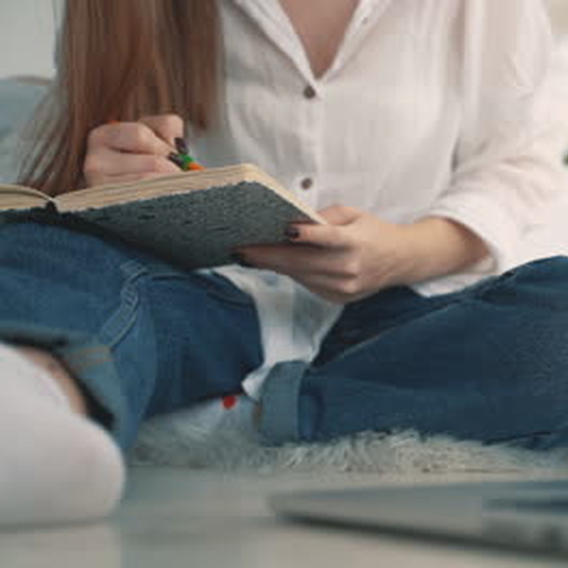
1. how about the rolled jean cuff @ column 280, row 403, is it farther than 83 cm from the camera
Yes.
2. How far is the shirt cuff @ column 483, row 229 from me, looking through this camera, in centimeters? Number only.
223.3
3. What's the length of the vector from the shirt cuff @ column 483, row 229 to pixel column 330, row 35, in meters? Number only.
0.326
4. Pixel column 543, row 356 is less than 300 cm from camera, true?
Yes.
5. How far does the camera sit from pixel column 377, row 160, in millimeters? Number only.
2269
